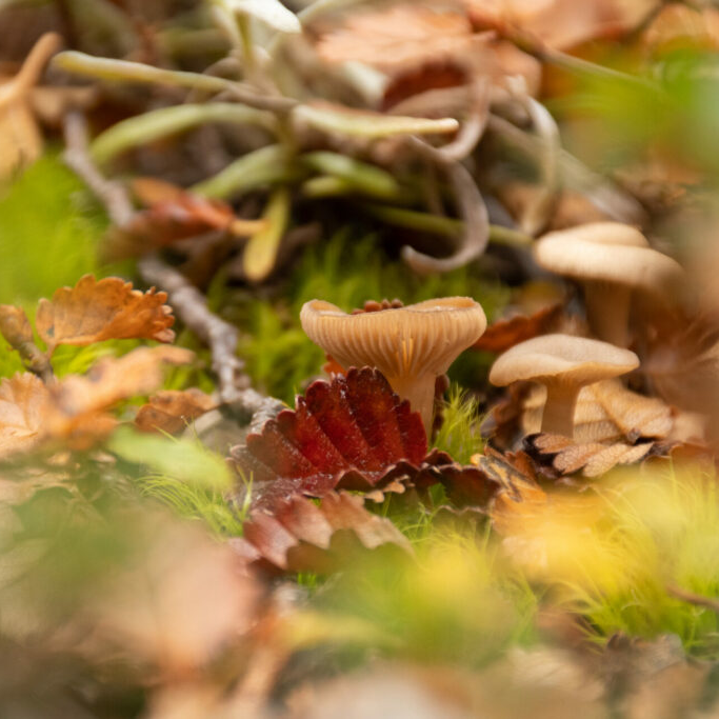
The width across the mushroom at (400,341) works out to 0.017 m.
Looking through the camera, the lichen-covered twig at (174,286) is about 0.157 m away.
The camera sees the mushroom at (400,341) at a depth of 0.117 m.
